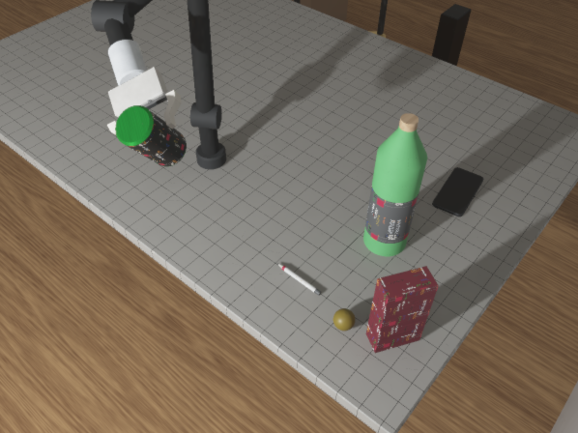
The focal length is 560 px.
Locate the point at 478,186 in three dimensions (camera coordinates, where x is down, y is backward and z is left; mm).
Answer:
(-68, -1259, -426)

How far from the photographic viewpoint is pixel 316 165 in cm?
131.3

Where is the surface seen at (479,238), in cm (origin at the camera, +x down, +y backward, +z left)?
(4.5, -116.4, -39.6)

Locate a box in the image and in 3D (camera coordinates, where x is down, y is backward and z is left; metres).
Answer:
(400, 308), at (0.147, -0.894, -0.178)

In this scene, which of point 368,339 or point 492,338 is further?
point 492,338

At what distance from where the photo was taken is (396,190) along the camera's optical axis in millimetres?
994

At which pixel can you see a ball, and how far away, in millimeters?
[344, 319], 985 millimeters

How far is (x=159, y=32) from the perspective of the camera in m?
1.726

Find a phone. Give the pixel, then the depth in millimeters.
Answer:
(457, 191), 1245 millimeters

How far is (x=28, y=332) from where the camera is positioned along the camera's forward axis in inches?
78.54

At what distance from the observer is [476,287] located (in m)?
1.080

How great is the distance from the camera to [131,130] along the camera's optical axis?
0.848 metres

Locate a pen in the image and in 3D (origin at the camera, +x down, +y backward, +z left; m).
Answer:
[300,279], at (0.122, -1.078, -0.021)

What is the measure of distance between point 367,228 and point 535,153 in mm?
526

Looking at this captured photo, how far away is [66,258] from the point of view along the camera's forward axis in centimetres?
222.6

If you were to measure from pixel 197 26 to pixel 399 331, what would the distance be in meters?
0.682

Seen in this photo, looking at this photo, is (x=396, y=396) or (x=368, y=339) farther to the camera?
(x=368, y=339)

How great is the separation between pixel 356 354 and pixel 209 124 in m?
0.575

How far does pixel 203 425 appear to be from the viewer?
5.820 ft

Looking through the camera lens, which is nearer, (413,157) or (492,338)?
(413,157)

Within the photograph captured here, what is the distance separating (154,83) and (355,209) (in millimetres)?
518
